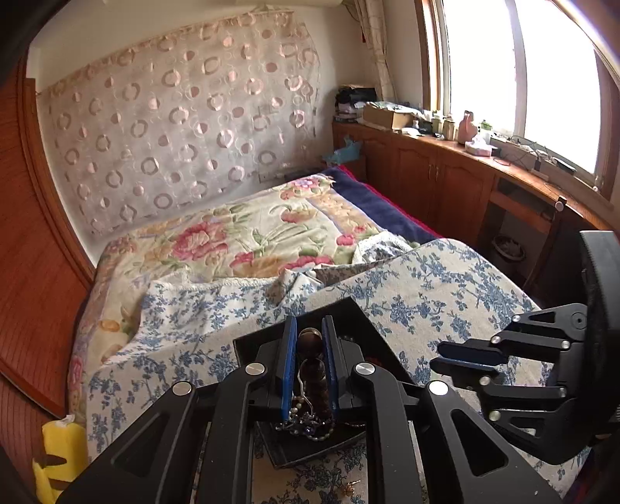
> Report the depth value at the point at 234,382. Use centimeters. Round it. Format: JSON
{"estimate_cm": 7}
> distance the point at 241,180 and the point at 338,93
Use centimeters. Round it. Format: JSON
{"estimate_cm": 119}
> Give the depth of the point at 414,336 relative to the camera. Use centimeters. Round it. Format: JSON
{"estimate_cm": 26}
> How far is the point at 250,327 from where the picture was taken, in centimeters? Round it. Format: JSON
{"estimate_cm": 29}
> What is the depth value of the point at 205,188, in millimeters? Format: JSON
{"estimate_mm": 1758}
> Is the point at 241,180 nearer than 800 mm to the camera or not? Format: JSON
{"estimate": false}
